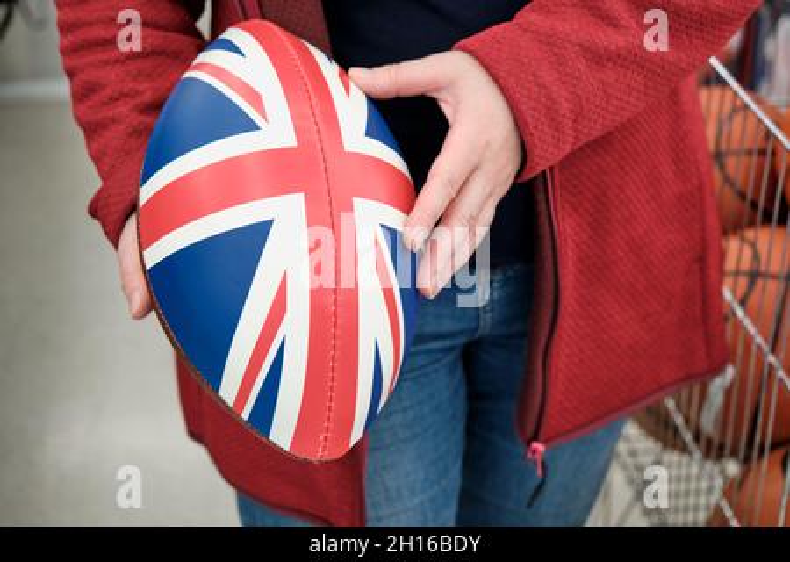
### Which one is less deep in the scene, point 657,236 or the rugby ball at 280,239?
the rugby ball at 280,239

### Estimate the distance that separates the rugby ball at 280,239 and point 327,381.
0.094 m

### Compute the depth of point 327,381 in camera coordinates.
0.890 m

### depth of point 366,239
0.881 m

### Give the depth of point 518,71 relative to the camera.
0.915 m

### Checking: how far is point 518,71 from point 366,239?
0.146 m

